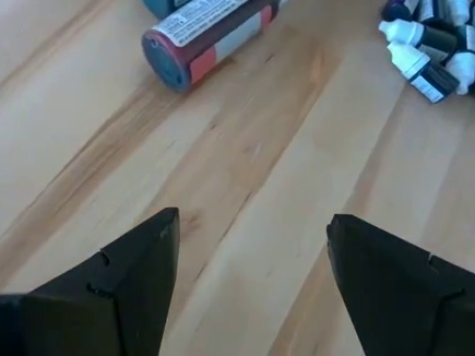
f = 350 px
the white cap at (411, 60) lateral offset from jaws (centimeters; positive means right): 10.8
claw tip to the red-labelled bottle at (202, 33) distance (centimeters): 10.7
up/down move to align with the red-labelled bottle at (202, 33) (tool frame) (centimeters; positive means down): -5.6
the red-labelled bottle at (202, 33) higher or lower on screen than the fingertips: higher
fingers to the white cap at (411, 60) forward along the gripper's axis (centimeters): 13.6
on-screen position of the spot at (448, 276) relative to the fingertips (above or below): below
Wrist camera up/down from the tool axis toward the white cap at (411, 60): up
